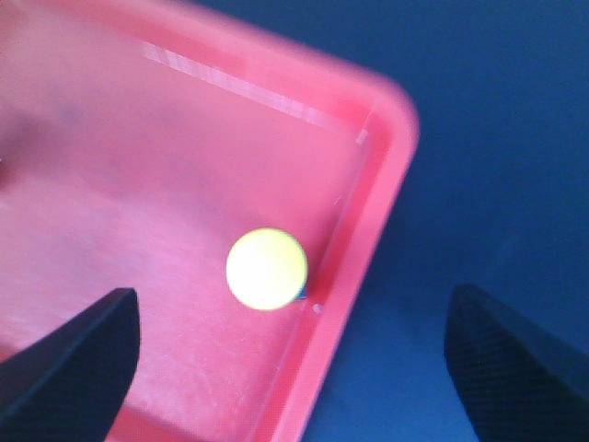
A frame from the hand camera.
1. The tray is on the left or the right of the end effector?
left
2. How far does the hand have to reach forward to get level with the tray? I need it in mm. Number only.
233
